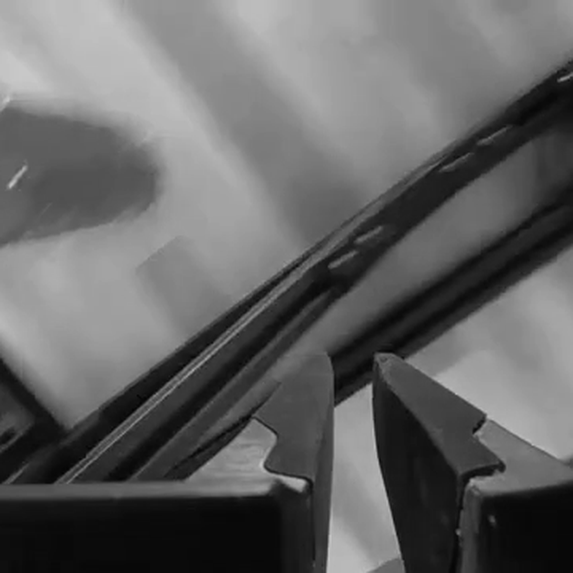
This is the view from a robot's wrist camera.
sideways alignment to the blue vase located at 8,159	left: 10.9cm
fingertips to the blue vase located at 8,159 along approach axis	7.5cm
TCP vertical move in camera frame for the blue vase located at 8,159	up
